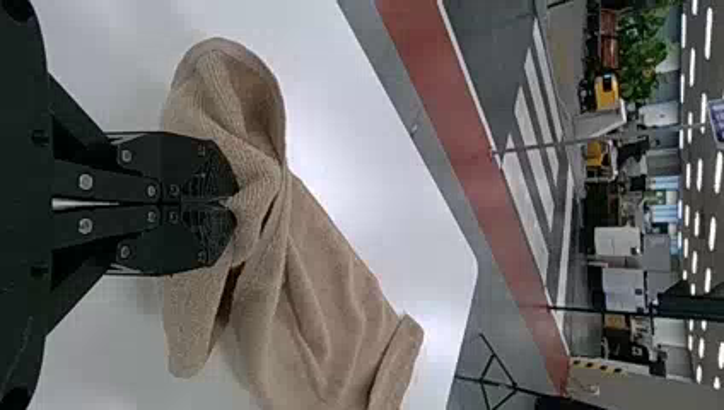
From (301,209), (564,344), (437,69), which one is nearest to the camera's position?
(301,209)

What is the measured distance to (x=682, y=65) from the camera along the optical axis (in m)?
9.479

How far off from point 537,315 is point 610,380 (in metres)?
1.987

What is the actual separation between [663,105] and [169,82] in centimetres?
1273.6

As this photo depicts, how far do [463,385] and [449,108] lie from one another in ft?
6.778

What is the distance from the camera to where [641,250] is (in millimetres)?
7671

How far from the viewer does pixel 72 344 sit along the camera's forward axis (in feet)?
0.825

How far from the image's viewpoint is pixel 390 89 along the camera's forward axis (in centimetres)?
212.0

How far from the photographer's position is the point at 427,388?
0.636 meters

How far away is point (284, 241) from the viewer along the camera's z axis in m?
0.345

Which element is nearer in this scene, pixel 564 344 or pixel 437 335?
pixel 437 335

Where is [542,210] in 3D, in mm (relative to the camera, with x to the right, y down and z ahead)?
(2456, 101, 5033)

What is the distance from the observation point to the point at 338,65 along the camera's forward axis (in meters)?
0.496

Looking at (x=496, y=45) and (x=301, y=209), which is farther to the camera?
(x=496, y=45)

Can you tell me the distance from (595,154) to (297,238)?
8.919 meters

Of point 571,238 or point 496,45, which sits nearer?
point 496,45

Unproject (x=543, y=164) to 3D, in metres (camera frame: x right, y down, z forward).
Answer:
(2.603, -0.556, 5.283)

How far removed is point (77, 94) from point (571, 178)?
8.187 m

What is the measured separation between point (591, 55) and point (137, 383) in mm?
11572

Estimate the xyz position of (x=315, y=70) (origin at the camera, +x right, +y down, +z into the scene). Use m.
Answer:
(-0.059, -0.164, 0.458)

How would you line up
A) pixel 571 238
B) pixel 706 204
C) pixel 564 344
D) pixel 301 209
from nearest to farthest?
1. pixel 301 209
2. pixel 564 344
3. pixel 571 238
4. pixel 706 204

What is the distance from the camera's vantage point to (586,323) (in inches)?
291.59

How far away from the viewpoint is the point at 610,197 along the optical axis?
8.054m
